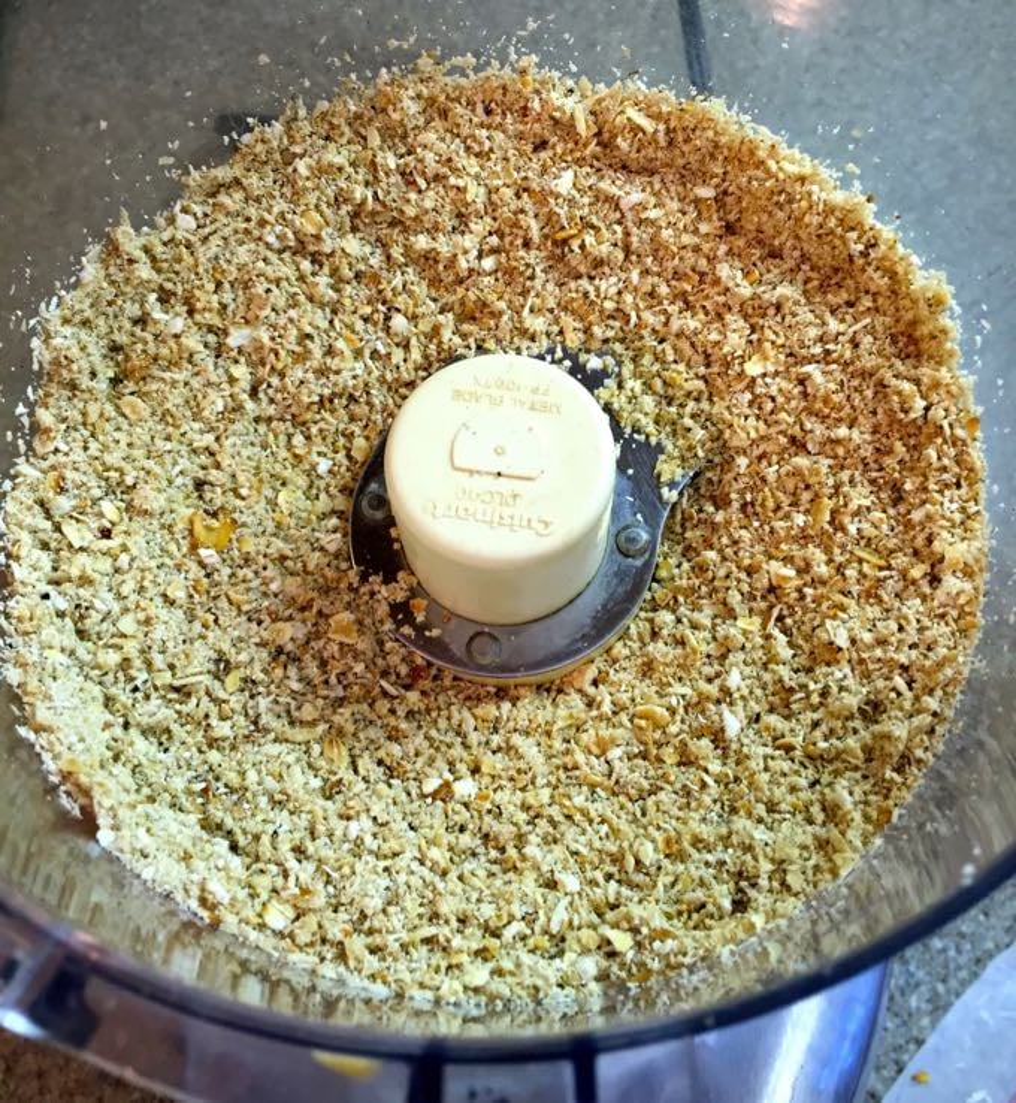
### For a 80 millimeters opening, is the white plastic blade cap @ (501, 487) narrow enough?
Yes

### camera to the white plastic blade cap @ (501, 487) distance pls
I'd estimate 35.9 centimeters.

